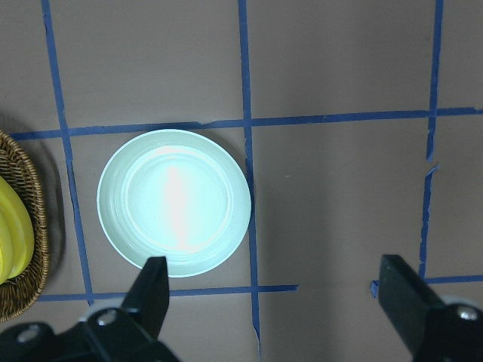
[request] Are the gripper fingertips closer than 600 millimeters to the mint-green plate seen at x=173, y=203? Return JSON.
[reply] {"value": true}
